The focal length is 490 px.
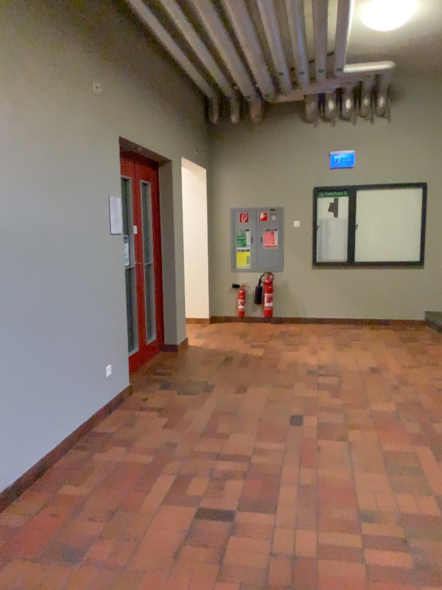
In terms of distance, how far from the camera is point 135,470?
9.53 ft

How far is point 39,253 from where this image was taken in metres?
2.84

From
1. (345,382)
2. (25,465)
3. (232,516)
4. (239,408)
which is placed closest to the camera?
(232,516)

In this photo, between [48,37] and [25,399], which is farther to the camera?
[48,37]

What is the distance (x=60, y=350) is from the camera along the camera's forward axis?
310 centimetres

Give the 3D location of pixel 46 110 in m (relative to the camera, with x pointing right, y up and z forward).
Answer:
(-1.04, 1.06, 2.90)

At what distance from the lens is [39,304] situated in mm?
2852

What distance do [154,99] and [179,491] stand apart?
3690 millimetres

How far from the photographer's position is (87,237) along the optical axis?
136 inches

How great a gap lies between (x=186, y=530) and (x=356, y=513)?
85 cm

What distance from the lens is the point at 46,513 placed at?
2471 mm

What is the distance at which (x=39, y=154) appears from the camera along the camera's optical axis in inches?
111

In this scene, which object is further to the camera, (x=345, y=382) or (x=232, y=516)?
(x=345, y=382)

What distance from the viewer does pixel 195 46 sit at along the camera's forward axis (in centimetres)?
456

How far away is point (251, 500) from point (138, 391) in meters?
1.99

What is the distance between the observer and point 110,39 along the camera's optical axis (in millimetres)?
3785

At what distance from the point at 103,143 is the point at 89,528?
8.71 feet

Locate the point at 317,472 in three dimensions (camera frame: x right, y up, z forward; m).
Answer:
(0.57, -1.08, 2.85)

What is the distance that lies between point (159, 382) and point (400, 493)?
8.34 ft

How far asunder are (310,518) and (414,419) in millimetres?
1565

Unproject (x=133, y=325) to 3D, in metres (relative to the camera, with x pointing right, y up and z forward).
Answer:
(-0.82, -0.34, 4.59)

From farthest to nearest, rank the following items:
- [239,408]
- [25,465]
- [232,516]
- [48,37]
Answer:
[239,408] > [48,37] > [25,465] > [232,516]
